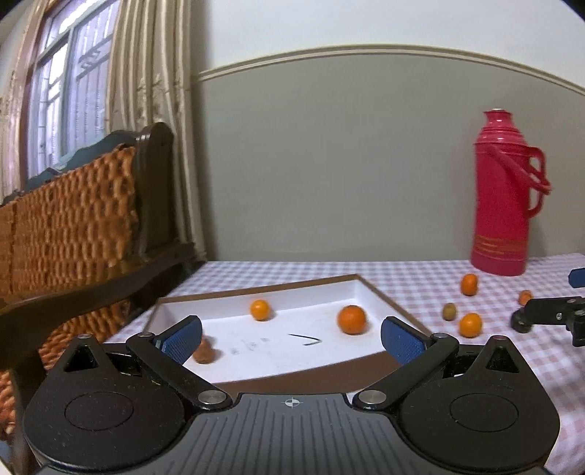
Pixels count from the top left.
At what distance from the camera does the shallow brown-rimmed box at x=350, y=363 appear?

Approximately 23.3 centimeters

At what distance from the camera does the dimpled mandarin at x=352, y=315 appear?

Approximately 34.3 centimeters

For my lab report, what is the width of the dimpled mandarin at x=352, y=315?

Approximately 3.8 centimeters

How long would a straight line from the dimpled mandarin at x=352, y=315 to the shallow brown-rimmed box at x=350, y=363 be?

Approximately 11.4 centimeters

